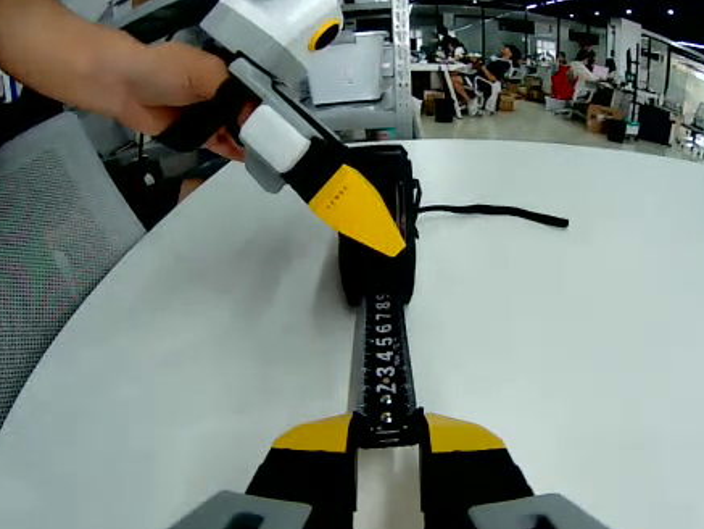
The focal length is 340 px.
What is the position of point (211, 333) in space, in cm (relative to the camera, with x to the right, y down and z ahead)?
(-9.2, 4.4, 20.6)

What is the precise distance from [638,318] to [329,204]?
207mm

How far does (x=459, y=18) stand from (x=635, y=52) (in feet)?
9.889

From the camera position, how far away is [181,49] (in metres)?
0.165

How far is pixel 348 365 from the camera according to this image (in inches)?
6.88

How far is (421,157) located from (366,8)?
6.113 feet

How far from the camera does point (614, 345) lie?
15.1 cm

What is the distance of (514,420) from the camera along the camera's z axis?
5.21 inches

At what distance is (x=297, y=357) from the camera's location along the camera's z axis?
7.23 inches

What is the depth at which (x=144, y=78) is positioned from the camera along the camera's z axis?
162 millimetres

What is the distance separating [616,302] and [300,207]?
29.8cm

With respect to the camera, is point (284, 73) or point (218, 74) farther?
point (284, 73)

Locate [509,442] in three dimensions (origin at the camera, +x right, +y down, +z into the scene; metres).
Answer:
(0.067, 0.080, 0.124)

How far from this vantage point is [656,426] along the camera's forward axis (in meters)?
0.103

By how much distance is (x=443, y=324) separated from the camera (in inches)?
7.47

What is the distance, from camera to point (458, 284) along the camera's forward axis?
8.57 inches

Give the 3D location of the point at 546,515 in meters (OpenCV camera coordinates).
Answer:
(0.036, 0.051, 0.046)

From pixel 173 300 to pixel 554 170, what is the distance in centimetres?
45.3

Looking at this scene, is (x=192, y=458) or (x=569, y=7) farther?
(x=569, y=7)

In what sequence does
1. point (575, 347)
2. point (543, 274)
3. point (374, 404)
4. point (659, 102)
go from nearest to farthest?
1. point (374, 404)
2. point (575, 347)
3. point (543, 274)
4. point (659, 102)

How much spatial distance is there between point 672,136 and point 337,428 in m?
5.497

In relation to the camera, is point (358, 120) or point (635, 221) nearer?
point (635, 221)

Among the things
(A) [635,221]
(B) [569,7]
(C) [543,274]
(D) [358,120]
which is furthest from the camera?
(B) [569,7]
